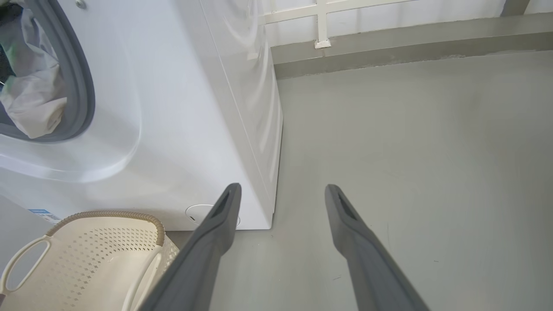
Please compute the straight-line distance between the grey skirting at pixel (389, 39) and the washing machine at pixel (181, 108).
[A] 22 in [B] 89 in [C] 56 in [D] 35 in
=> D
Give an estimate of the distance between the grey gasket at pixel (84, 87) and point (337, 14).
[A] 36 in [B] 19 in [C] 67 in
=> A
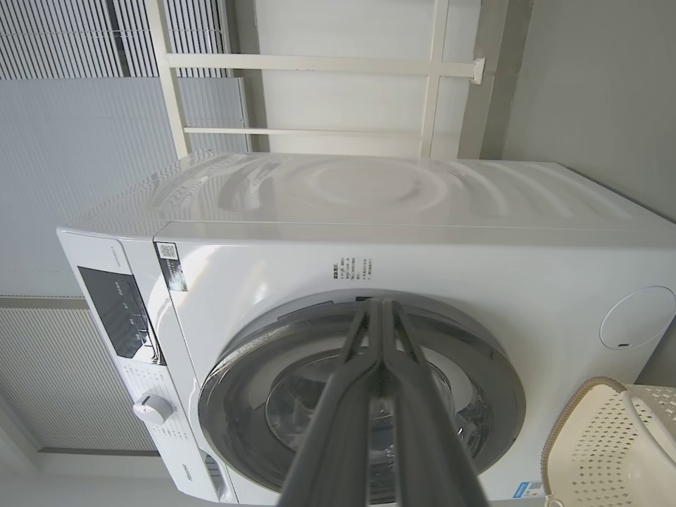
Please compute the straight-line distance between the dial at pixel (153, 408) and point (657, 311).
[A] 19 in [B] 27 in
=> B
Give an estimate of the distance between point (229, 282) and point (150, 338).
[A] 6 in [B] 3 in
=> A
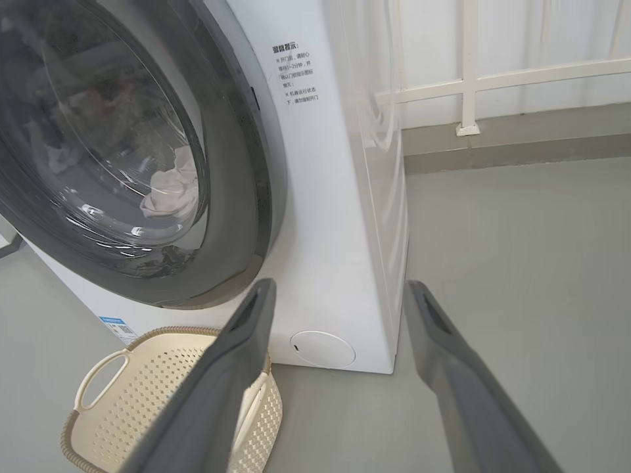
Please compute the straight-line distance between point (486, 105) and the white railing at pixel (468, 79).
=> 6 in
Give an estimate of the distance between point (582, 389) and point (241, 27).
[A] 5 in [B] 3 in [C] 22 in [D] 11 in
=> C
